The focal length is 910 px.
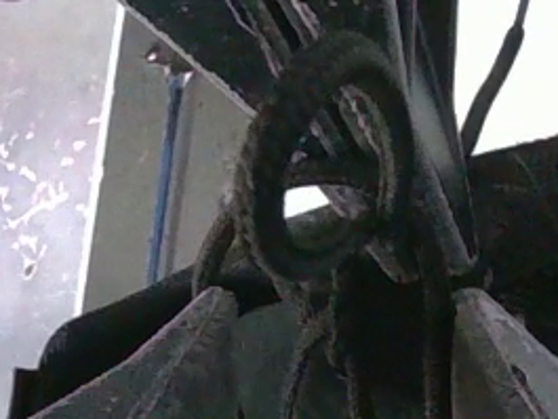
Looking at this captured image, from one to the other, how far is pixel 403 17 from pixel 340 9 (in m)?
0.019

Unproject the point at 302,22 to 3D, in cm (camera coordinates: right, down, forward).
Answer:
(0.3, -2.4, 11.5)

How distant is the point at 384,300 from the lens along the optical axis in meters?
0.156

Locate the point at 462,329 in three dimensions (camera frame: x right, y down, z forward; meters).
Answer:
(0.028, 0.018, 0.136)

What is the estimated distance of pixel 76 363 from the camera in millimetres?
231

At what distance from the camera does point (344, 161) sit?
0.130 meters

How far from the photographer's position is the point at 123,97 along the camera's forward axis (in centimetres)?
46.5

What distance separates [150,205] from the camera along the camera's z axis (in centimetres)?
42.1

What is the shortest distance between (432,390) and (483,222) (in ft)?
0.106

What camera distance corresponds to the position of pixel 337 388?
0.162 metres

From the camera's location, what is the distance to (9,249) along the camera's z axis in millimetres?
539

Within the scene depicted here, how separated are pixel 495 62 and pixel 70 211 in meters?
0.281

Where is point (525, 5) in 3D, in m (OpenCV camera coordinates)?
(0.075, -0.062, 0.269)

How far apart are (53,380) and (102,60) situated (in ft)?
0.963

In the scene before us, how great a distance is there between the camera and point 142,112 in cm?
44.5

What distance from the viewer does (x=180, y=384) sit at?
107 mm
